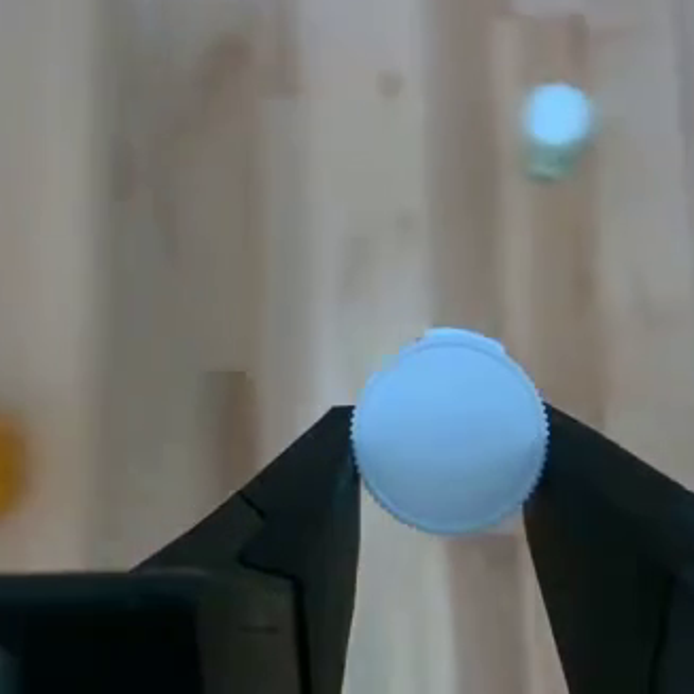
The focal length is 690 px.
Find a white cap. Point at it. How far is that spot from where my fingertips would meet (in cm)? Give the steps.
Where the fingertips would meet: at (436, 439), depth ≈ 11.0 cm
White cap: at (446, 421), depth ≈ 9.4 cm
Forward = object depth - fingertip depth = 9.4 - 11.0 = -1.6 cm
Right of the fingertips ≈ 0.0 cm
Down from the fingertips ≈ -0.5 cm
Distance = sqrt(forward^2 + right^2 + down^2) = sqrt((-1.6)^2 + 0.0^2 + (-0.5)^2) = 1.7 cm
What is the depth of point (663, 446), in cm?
33.0
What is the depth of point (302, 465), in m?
0.08
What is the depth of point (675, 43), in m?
0.34
